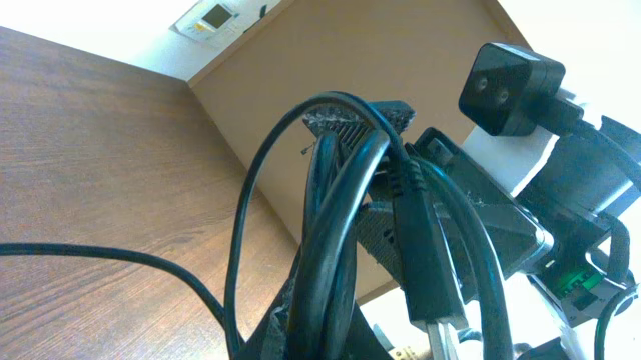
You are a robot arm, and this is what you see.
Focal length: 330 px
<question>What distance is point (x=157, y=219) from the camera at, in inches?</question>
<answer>20.9 in</answer>
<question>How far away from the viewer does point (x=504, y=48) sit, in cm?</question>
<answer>17.8 cm</answer>
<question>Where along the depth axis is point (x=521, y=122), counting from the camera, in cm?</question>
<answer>17.4 cm</answer>
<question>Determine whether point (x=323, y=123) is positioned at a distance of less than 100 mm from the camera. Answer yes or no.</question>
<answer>no</answer>
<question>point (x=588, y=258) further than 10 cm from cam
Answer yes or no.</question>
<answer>yes</answer>
